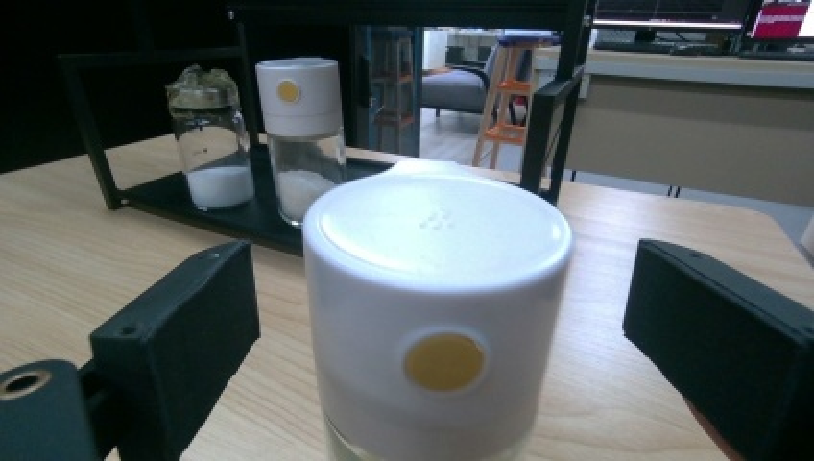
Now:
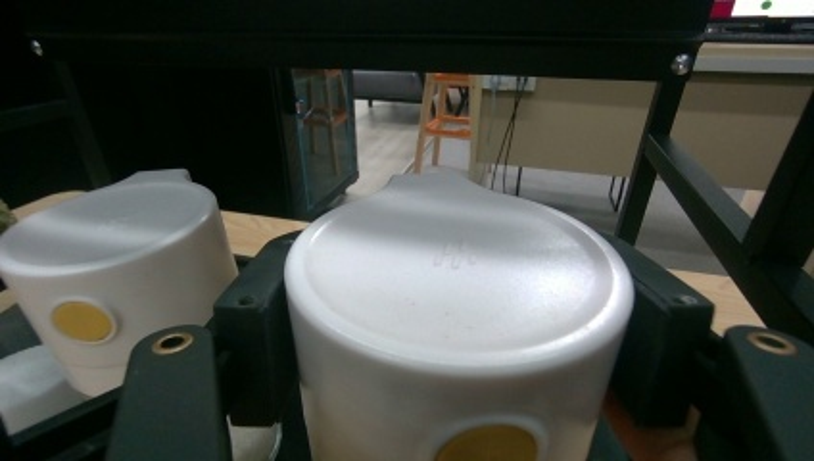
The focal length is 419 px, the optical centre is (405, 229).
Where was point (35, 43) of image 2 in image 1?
[230, 12]
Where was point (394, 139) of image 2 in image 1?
[456, 145]
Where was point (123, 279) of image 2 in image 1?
[303, 75]
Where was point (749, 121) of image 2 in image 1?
[805, 137]
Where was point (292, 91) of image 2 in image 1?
[368, 87]
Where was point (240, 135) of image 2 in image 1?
hidden
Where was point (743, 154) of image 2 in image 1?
[798, 170]
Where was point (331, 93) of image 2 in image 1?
[401, 96]
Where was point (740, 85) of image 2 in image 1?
[795, 100]
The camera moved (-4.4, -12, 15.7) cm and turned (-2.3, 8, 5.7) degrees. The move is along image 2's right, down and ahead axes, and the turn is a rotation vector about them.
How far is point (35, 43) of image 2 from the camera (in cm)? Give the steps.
Match in image 1: (230, 12)
Lens distortion: small
Without the rotation = (230, 12) rotated by (2.3, -8, -5.7) degrees = (127, -4)
Disparity in x = 127 − 35 = 92 px
Pixels from centre = 127 − 405 = -278 px
Depth = (focal length × move right − pixels from centre × move ahead) / disparity = (419 × (-4.4) − (-278) × 15.7) / 92 = (-1843.6 − (-4364.6)) / 92 = 2521 / 92 = 27.4 cm
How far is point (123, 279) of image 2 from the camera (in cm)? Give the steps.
Match in image 1: (303, 75)
Lens distortion: small
Without the rotation = (303, 75) rotated by (2.3, -8, -5.7) degrees = (219, 62)
Disparity in y = 62 − 279 = -217 px
Pixels from centre = 62 − 229 = -167 px
Depth = (focal length × move down − pixels from centre × move ahead) / disparity = (419 × (-12) − (-167) × 15.7) / (-217) = (-5028 − (-2621.9)) / (-217) = -2406.1 / (-217) = 11.1 cm
